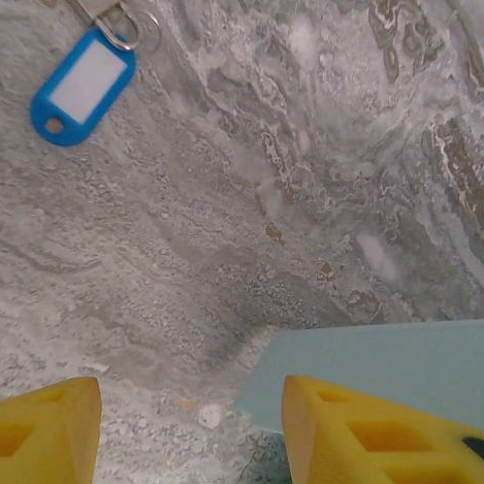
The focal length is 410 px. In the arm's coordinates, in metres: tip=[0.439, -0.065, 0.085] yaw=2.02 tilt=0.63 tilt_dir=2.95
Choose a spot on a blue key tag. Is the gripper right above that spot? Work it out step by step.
Blue key tag: pixel (86, 88)
Spot straight below the gripper: (120, 348)
Gap right in the picture ~ -0.015 m
Gap up in the picture ~ 0.096 m
Picture right, in the arm's axes = (cos(yaw), sin(yaw)) = (cos(2.02), sin(2.02)) = (-0.434, 0.901)
Picture up, in the arm's axes = (-sin(yaw), cos(yaw)) = (-0.901, -0.434)
Move = gap right * picture right + gap up * picture up = -0.015 * (-0.434, 0.901) + 0.096 * (-0.901, -0.434) = (-0.080, -0.055) m
Target = tip + move = (0.439, -0.065) + (-0.080, -0.055) = (0.359, -0.120) m
Length of the move = sqrt((-0.080)**2 + (-0.055)**2) = 0.097 m
Lined up (within 0.02 m)? 0.097 >= 0.02, so no
